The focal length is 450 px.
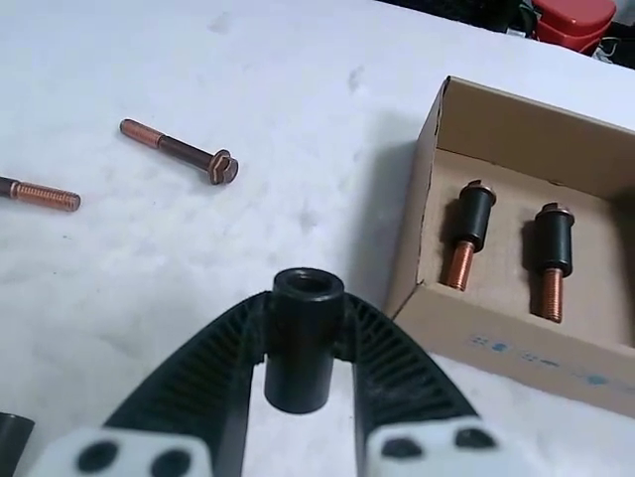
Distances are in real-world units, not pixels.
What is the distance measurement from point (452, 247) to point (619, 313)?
93mm

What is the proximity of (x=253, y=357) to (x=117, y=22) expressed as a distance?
302 mm

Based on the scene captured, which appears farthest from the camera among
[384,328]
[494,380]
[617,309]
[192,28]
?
[192,28]

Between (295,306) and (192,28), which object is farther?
(192,28)

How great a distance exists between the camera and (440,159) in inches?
11.01

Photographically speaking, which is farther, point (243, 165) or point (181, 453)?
point (243, 165)

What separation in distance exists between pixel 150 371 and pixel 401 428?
13.7 cm

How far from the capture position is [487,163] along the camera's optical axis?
0.284 meters

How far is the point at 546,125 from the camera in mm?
256

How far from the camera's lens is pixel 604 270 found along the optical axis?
25.1cm

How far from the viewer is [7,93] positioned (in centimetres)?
26.2

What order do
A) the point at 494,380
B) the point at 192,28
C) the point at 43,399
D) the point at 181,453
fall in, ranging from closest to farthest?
the point at 181,453
the point at 43,399
the point at 494,380
the point at 192,28

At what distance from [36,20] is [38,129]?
11.3cm

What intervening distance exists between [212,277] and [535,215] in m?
0.188

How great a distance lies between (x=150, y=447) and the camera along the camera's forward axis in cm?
7.4

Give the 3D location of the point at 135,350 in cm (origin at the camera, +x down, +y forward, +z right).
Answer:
(4.7, 18.9, -8.1)

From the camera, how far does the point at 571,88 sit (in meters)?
0.351

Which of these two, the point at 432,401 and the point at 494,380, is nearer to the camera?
the point at 432,401

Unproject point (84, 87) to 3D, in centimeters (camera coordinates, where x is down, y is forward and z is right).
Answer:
(-9.2, 27.3, -14.7)

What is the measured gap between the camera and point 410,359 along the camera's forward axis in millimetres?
103

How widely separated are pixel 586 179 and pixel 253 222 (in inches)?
8.02

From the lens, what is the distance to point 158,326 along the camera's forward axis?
196mm

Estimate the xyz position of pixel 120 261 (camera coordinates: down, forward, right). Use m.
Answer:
(0.011, 0.211, -0.097)
